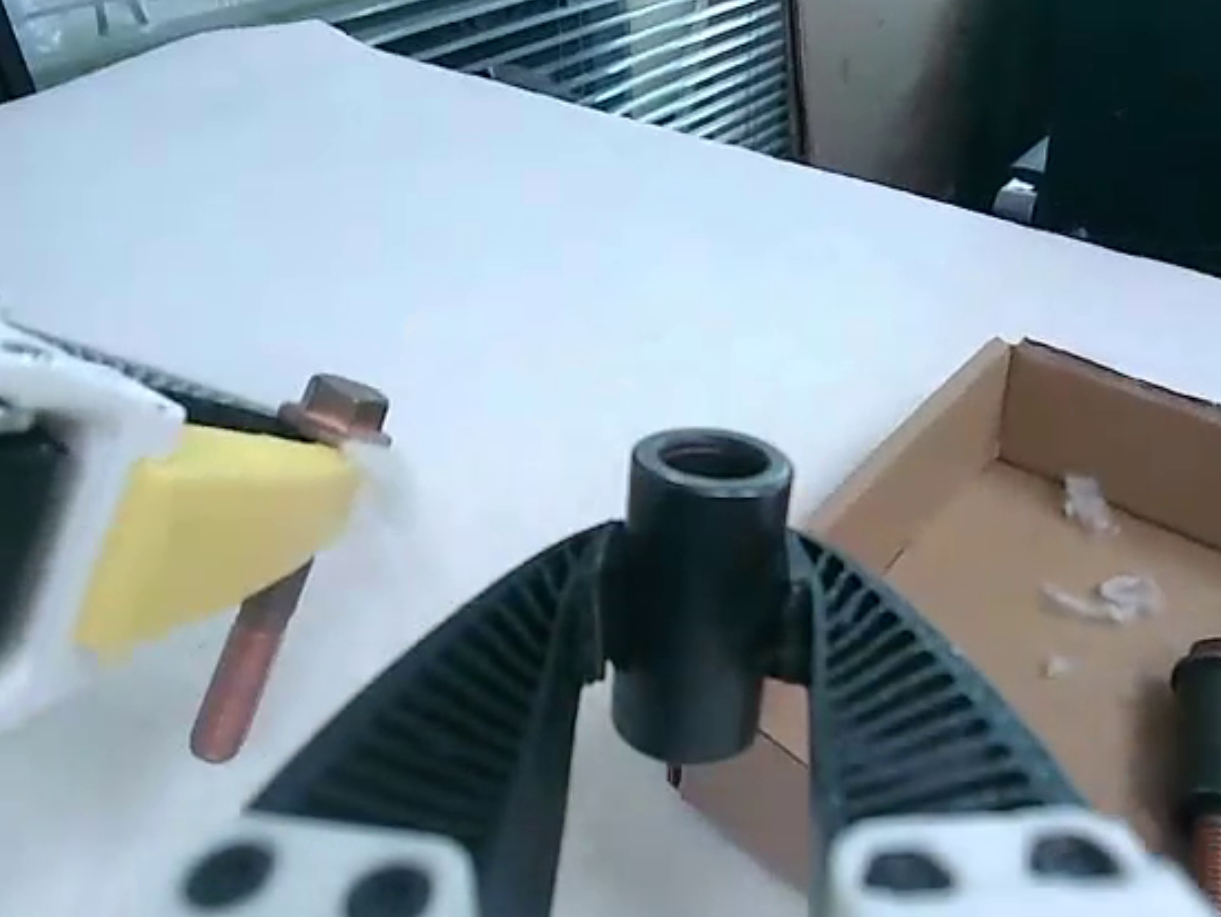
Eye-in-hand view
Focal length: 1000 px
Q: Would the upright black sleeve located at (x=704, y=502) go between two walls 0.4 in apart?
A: No.
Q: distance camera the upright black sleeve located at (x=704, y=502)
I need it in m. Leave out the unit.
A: 0.119
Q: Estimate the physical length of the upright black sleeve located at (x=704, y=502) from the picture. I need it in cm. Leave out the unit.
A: 4.4
